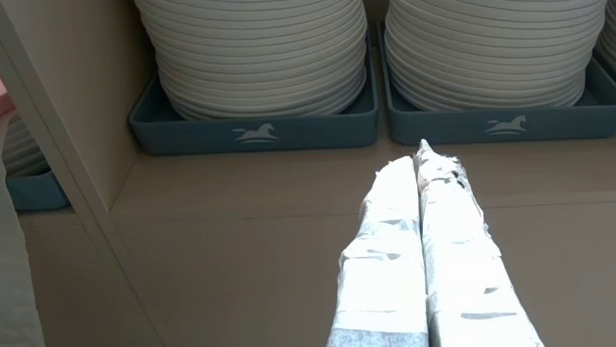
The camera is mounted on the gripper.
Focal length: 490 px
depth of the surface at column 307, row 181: 48.8 centimetres
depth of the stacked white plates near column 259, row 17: 45.8 centimetres
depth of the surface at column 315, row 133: 51.0 centimetres
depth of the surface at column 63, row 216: 48.9 centimetres
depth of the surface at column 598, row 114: 47.3 centimetres
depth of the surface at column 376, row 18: 63.8 centimetres
